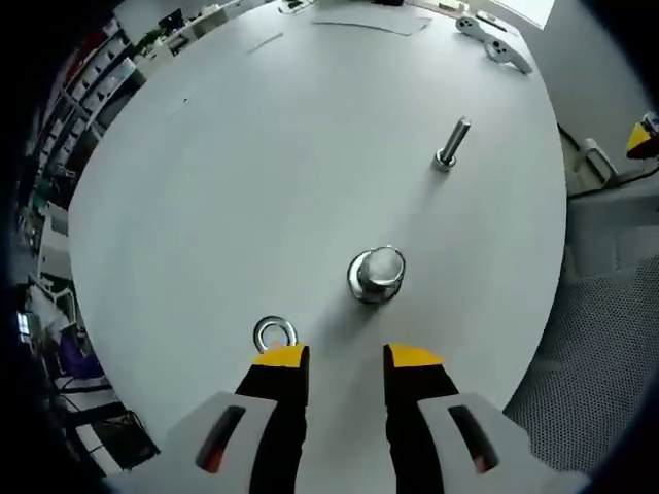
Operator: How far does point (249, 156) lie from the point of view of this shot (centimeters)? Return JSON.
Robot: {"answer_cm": 18.9}
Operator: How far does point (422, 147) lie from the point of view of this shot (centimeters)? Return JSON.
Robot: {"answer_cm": 17.9}
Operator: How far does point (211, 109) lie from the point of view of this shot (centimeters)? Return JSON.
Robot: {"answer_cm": 21.9}
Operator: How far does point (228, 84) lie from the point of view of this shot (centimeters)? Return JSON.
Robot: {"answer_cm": 23.2}
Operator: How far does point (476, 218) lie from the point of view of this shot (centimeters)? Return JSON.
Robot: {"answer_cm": 16.1}
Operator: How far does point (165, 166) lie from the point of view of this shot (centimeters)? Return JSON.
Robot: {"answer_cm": 20.3}
